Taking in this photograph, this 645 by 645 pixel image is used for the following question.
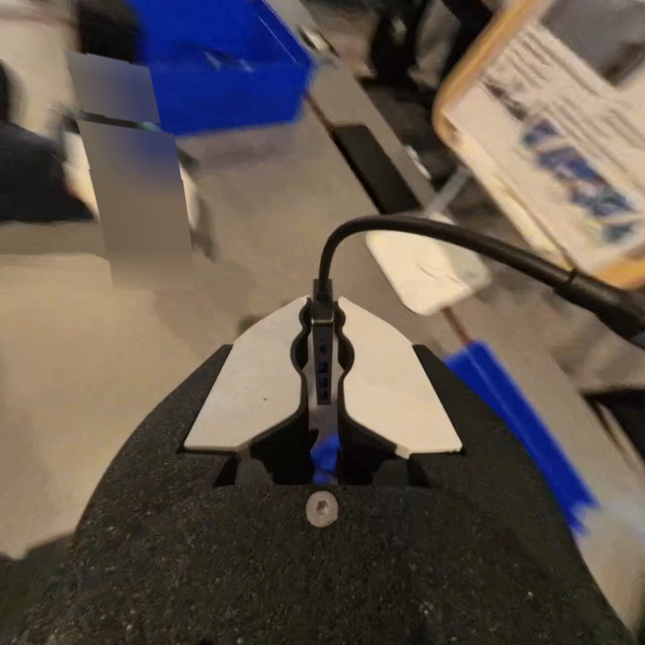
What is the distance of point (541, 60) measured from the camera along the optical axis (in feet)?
0.985

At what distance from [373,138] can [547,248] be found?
17.49 inches

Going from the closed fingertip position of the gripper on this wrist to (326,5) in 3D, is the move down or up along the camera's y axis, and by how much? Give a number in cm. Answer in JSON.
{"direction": "up", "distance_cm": 276.3}

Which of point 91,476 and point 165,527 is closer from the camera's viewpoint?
point 165,527

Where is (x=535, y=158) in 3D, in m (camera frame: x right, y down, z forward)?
(0.254, -0.196, 0.322)

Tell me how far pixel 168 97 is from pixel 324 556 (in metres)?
0.526

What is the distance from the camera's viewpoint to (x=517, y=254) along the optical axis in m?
0.064

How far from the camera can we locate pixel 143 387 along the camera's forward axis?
293 mm

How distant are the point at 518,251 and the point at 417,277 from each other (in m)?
0.428

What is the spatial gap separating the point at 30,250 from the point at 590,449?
0.845 m

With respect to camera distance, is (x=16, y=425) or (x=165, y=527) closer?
(x=165, y=527)

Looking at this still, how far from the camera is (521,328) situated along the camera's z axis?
0.508 meters

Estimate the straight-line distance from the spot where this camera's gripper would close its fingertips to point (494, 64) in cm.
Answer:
41.3

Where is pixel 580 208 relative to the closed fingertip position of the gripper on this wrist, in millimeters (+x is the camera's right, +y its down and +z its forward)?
(293, -119, 164)

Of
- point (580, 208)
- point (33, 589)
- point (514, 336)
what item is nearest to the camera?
point (33, 589)

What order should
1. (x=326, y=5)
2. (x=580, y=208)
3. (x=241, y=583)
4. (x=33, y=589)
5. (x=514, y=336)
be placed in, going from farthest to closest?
(x=326, y=5)
(x=514, y=336)
(x=580, y=208)
(x=33, y=589)
(x=241, y=583)

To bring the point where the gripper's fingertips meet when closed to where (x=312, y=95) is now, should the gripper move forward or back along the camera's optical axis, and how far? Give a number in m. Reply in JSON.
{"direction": "forward", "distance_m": 0.446}

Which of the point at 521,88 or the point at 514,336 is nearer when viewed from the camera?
the point at 521,88

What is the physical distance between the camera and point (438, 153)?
1972mm

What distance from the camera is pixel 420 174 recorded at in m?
0.597

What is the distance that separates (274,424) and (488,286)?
57.5 centimetres

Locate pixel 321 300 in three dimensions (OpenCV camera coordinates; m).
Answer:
(0.000, -0.010, 0.126)

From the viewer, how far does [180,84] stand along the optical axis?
14.47 inches

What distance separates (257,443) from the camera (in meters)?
0.063

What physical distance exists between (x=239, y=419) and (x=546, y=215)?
420 mm

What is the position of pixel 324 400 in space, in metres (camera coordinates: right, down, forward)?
(0.001, 0.051, 0.178)

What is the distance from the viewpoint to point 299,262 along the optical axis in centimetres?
41.4
